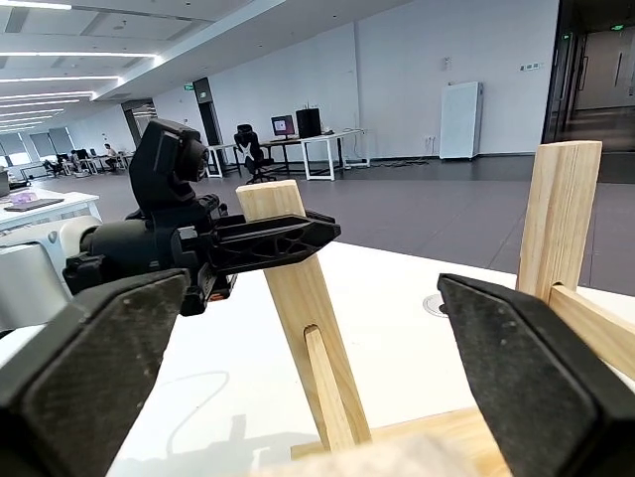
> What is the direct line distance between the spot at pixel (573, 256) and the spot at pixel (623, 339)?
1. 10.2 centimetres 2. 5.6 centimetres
2
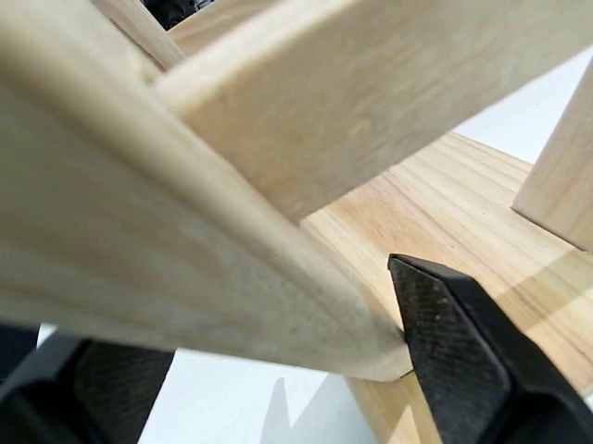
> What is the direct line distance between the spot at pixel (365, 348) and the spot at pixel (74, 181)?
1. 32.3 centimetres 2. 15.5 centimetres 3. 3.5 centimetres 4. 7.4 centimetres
4
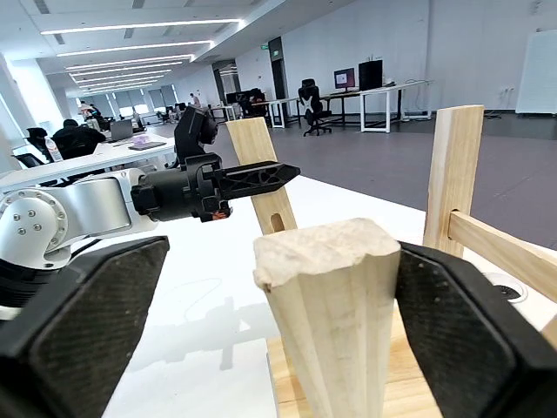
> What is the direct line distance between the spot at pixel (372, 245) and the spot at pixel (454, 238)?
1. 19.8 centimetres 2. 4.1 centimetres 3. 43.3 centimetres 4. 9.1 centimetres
1
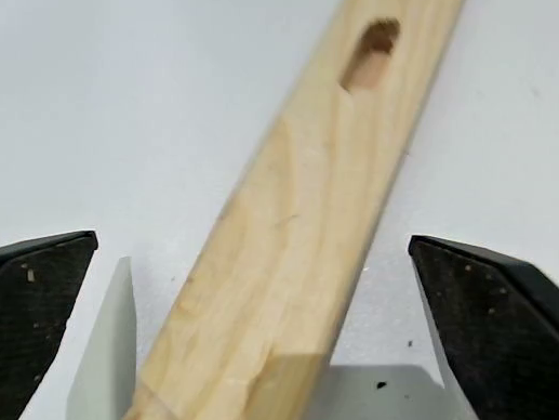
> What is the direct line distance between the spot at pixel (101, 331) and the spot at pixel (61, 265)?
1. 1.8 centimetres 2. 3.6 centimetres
2
